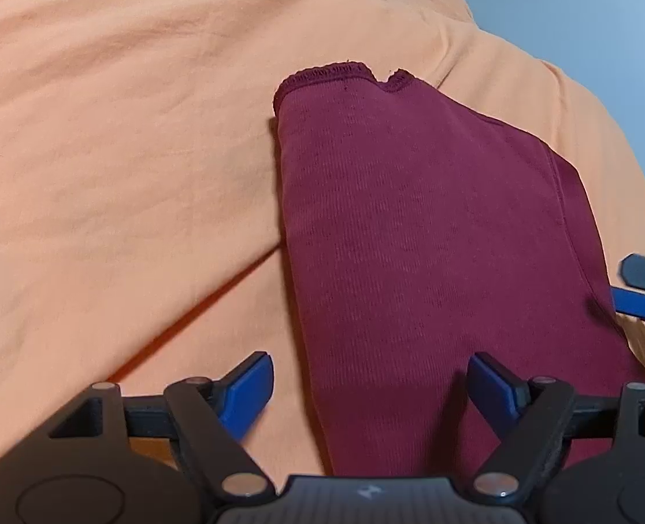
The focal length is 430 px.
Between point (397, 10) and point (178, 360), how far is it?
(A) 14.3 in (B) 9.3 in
A
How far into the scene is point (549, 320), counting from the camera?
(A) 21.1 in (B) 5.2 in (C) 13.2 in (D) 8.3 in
D
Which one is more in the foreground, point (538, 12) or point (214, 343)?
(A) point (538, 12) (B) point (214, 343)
B
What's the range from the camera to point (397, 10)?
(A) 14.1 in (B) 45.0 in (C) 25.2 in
A
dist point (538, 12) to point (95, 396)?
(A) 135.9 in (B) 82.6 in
B
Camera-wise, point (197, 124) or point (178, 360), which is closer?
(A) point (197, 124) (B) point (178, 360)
B
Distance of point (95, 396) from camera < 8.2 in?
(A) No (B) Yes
B
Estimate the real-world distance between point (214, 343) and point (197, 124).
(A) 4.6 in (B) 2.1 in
A
